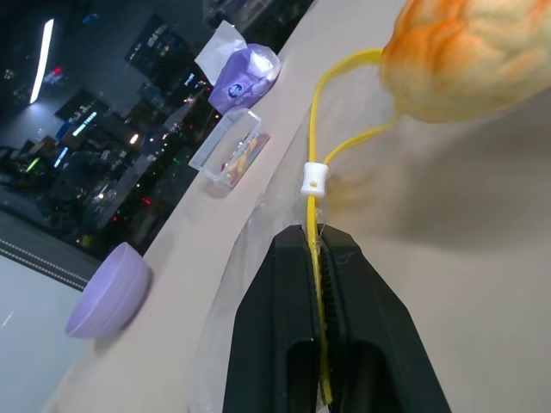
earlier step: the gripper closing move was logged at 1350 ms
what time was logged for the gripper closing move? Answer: 1350 ms
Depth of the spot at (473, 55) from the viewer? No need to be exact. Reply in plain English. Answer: From the lens, the spot at (473, 55) is about 10 cm away.
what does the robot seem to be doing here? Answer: holding or moving something by its cord
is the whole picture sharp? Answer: no, it's a bit soft and blurry
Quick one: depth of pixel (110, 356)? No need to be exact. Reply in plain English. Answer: The camera is separated from pixel (110, 356) by 43 cm.
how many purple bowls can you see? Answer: there's one purple bowl.
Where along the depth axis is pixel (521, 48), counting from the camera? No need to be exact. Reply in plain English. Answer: From where the picture was taken, pixel (521, 48) is about 10 cm away.
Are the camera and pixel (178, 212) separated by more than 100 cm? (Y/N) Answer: N
